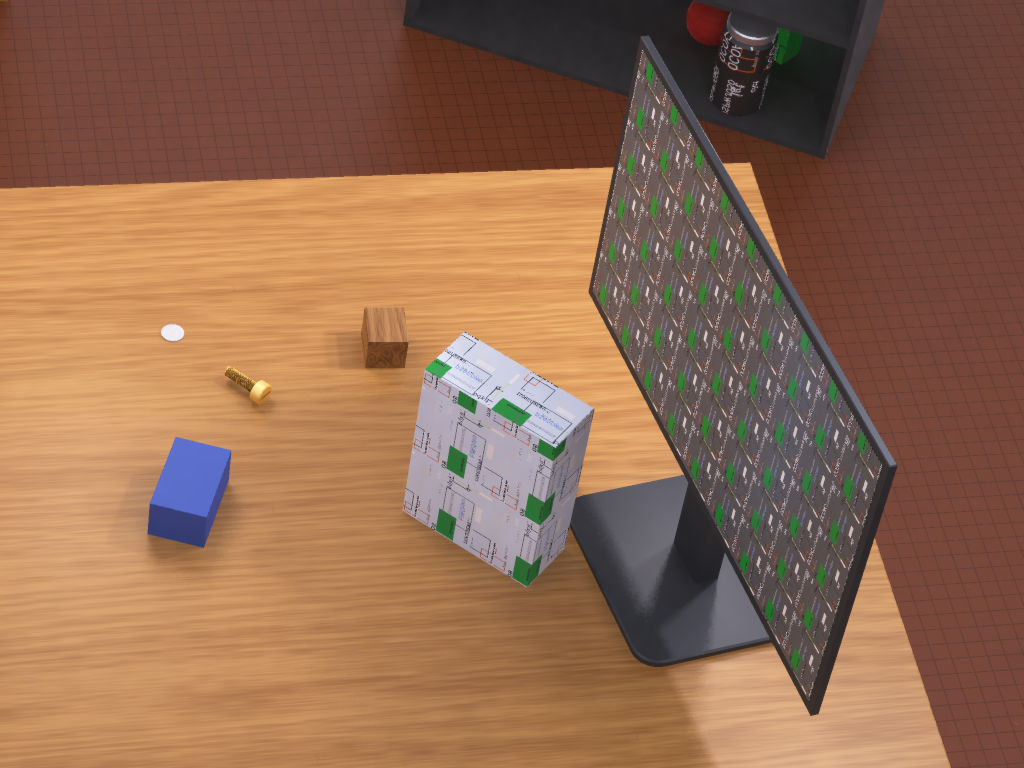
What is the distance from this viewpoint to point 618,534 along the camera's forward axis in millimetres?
3297

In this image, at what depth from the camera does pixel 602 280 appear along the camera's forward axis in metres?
3.325

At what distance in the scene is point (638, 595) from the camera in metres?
3.246

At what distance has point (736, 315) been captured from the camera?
302.6 centimetres

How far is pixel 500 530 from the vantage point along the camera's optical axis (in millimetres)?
3219

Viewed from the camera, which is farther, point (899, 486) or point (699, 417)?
point (899, 486)

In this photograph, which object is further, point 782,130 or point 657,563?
point 782,130

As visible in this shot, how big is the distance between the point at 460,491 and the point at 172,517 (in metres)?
0.279

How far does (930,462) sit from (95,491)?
1537 millimetres

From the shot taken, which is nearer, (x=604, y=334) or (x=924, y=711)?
(x=924, y=711)

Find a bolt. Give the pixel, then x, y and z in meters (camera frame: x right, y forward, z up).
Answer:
[254, 388], at (-0.260, 3.354, -0.005)

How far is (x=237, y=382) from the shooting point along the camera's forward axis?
11.061 ft

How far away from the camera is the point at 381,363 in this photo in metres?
3.420

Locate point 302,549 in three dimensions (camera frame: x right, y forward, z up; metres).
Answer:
(-0.205, 3.245, -0.162)

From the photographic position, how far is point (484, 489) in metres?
3.197

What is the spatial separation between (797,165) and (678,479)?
154.5cm

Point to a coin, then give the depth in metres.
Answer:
[172,333], 3.417 metres

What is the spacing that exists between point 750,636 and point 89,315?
30.06 inches

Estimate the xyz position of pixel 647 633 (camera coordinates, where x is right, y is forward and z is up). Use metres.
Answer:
(0.131, 3.215, -0.242)
